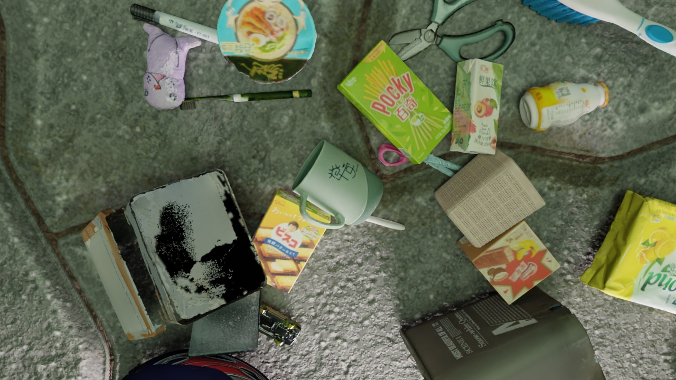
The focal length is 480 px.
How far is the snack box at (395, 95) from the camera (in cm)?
66.7
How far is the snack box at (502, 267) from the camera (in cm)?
71.4
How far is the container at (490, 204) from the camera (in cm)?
68.2
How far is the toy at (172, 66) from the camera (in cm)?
64.4
